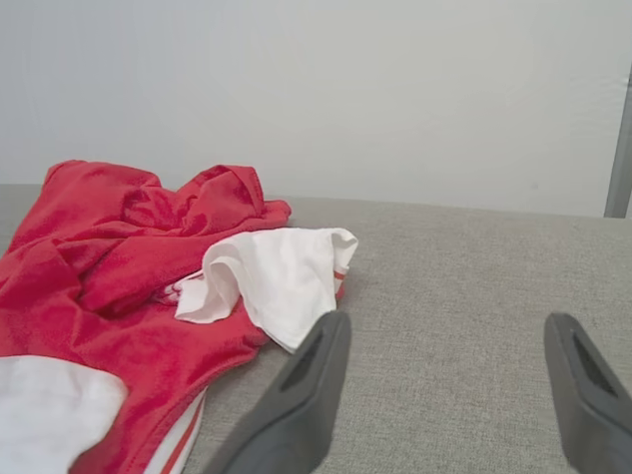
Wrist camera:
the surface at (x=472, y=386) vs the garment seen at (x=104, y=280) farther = garment seen at (x=104, y=280)
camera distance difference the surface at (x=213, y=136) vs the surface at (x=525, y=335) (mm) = 494
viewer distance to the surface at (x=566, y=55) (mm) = 554
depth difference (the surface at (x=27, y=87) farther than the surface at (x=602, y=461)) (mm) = 743
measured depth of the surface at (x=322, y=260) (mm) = 296
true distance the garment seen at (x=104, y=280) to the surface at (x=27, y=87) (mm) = 616
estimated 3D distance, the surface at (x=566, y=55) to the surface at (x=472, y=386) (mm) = 487
